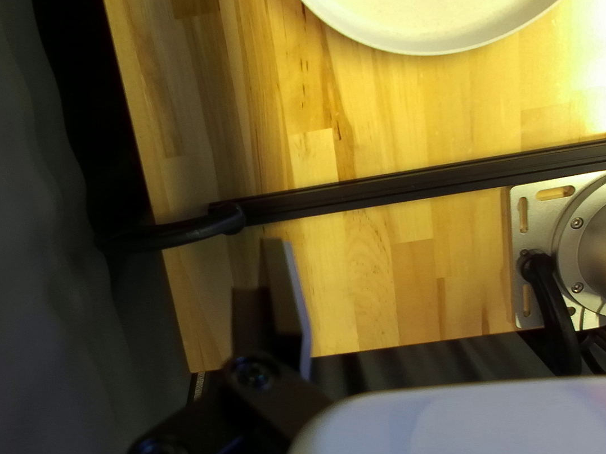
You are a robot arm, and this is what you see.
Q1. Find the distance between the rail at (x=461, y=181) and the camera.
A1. Depth: 49.6 cm.

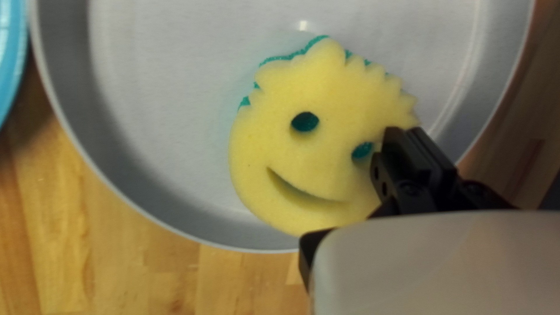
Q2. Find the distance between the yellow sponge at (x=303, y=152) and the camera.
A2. Depth: 15.6 cm.

